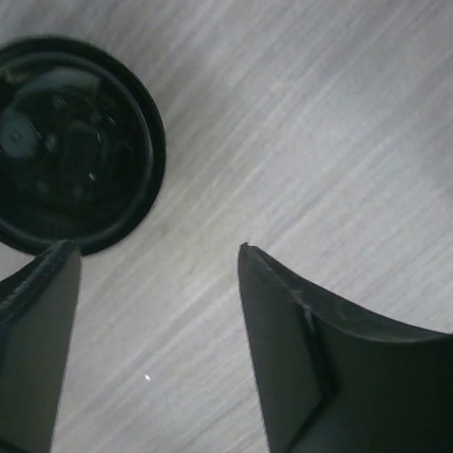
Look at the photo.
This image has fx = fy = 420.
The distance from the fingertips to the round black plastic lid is 7.3 cm.
